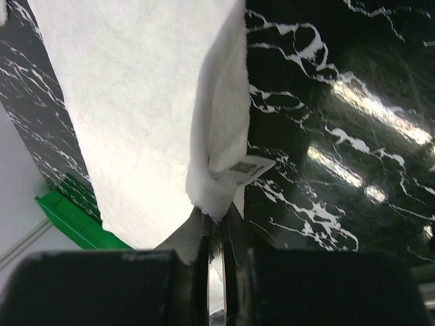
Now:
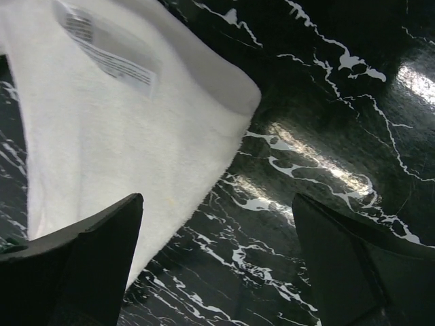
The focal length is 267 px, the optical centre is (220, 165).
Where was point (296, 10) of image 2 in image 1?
out of view
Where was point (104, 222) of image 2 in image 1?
on the gripper
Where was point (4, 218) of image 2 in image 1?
[54, 149]
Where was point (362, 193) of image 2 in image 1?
[313, 51]
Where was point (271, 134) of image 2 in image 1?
out of view
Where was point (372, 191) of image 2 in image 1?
[322, 45]
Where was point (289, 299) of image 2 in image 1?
[275, 200]
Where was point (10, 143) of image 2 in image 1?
[36, 69]
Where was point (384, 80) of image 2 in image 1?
out of view
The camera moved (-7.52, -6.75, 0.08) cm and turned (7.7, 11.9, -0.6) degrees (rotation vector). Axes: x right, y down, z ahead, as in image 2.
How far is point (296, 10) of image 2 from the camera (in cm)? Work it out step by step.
Match in image 1: out of view, so can't triangulate
Estimated depth ≈ 13.9 cm
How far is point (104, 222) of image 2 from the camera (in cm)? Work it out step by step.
Match in image 1: it moves with the camera, so can't triangulate
Estimated depth ≈ 10.1 cm
